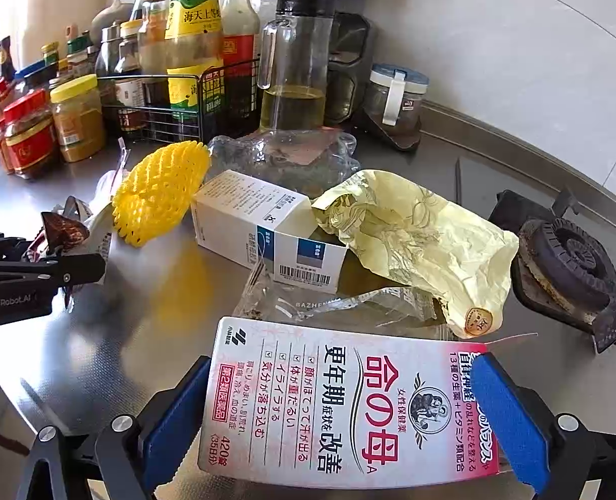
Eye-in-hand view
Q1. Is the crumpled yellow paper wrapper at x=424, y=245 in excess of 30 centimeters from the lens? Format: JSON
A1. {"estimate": false}

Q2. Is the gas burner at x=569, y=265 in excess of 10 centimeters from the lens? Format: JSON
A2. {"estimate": true}

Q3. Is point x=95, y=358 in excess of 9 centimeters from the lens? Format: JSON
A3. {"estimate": true}

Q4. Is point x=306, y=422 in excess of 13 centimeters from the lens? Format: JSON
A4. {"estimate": false}

